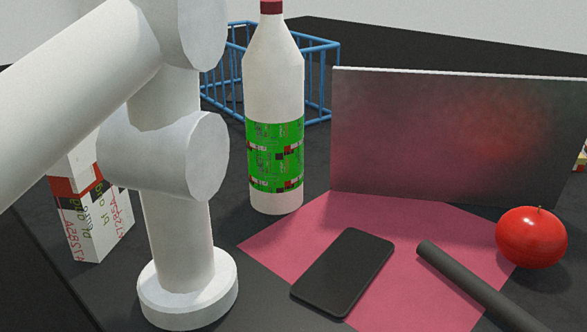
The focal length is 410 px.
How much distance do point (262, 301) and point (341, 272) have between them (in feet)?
0.348

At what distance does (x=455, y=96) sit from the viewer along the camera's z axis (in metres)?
0.567

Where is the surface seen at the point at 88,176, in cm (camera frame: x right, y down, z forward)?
(-25.6, 1.3, 51.7)

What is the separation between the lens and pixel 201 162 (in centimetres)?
38.4

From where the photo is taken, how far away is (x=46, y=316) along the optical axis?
125.5cm

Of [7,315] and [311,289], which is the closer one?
[311,289]

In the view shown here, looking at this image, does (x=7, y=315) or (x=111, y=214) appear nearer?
(x=111, y=214)

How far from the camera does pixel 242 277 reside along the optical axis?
0.528 m

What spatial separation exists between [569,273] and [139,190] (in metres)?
0.535

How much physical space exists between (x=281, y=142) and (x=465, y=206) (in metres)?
0.322

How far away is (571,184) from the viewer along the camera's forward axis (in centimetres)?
72.9

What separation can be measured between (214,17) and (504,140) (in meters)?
0.443

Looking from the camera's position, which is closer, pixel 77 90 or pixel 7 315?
pixel 77 90

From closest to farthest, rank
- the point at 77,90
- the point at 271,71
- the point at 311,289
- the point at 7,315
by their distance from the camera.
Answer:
the point at 77,90 → the point at 311,289 → the point at 271,71 → the point at 7,315

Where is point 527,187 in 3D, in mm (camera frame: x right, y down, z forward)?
(356, 32, 630)

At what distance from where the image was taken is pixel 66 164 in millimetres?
483

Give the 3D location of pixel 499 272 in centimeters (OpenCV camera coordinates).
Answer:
(26.7, 13.8, 53.5)

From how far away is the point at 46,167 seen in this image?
283 mm

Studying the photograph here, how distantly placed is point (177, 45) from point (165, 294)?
10.80 inches

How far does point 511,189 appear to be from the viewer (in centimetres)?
63.9

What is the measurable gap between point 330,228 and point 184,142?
0.321 m

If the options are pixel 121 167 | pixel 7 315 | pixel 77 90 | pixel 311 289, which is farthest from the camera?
pixel 7 315

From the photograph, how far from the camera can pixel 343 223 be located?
24.82 inches
